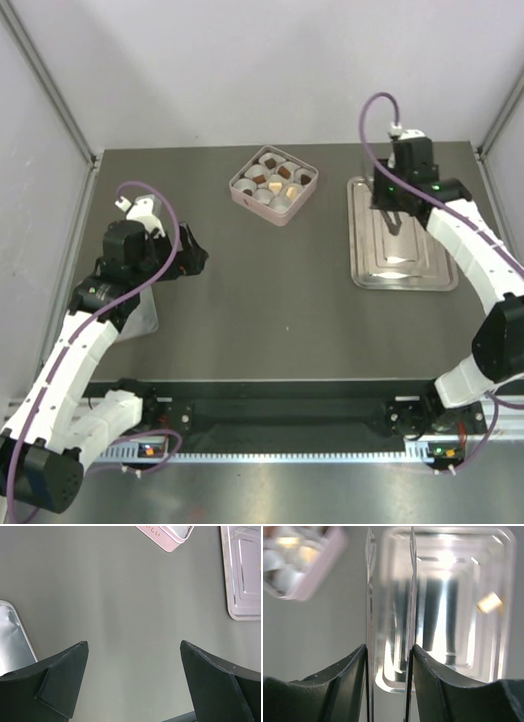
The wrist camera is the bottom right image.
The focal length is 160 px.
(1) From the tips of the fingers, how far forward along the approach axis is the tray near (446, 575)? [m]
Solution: Close to 0.209 meters.
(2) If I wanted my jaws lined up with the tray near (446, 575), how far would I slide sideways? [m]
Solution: Best guess: 0.113 meters to the right.
